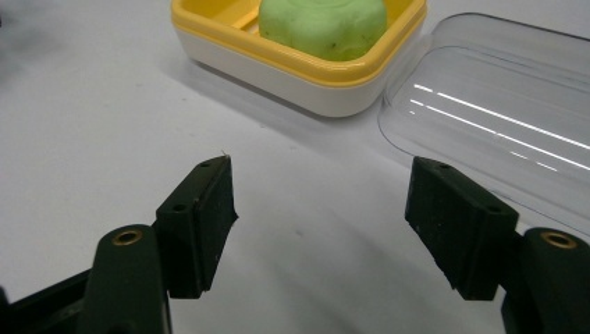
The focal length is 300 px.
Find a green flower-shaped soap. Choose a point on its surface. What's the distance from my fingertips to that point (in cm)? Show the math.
Where the fingertips would meet: at (318, 184), depth ≈ 11.2 cm
Green flower-shaped soap: at (333, 29), depth ≈ 13.8 cm
Ahead = object depth - fingertip depth = 13.8 - 11.2 = 2.6 cm
Right of the fingertips ≈ 0.9 cm
Down from the fingertips ≈ -6.9 cm
Distance = √(ahead² + right² + down²) = √(2.6² + 0.9² + (-6.9)²) = 7.4 cm
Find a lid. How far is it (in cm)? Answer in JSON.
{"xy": [486, 112], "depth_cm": 15.5}
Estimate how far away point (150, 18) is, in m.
0.234
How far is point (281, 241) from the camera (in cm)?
12.5
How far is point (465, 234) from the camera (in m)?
0.073
